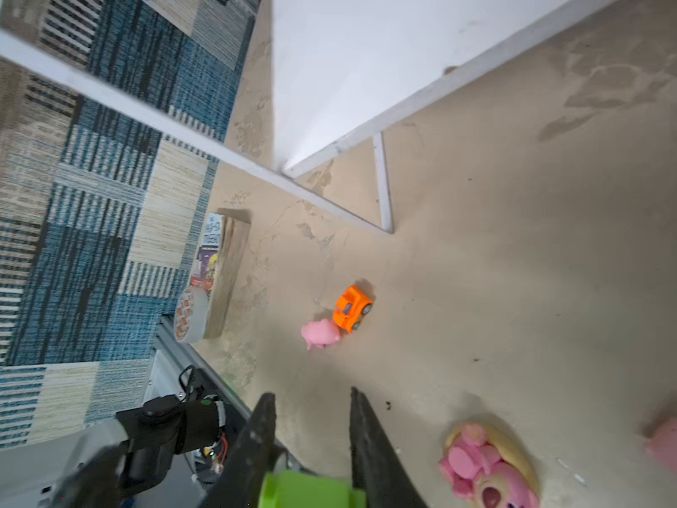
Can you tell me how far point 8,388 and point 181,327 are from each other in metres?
0.345

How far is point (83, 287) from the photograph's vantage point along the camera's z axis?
52.4cm

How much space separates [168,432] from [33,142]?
0.495 meters

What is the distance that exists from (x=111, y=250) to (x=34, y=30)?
0.357 meters

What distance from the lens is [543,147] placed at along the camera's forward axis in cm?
24.8

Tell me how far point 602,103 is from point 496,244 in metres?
0.119

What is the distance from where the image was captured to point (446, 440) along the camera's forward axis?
0.814 feet

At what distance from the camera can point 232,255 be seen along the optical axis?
0.473 m

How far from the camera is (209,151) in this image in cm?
15.3

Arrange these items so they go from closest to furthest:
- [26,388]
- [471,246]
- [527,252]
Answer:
[527,252]
[471,246]
[26,388]

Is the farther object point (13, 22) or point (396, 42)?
point (13, 22)

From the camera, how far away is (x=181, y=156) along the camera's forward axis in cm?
61.1

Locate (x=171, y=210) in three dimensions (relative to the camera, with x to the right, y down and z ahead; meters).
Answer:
(-0.382, -0.093, 0.617)

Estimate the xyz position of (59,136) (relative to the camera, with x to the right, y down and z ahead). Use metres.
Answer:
(-0.490, -0.193, 0.454)

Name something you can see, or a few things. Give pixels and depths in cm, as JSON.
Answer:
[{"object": "tape roll", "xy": [191, 314], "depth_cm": 45.3}, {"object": "green-orange car", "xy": [307, 488], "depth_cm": 7.5}, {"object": "pink bear", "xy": [483, 470], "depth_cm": 20.8}, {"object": "orange car", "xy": [350, 308], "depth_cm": 30.5}]

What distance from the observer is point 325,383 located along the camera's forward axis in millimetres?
337

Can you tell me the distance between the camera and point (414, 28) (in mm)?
142

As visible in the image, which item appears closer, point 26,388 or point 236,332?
point 236,332
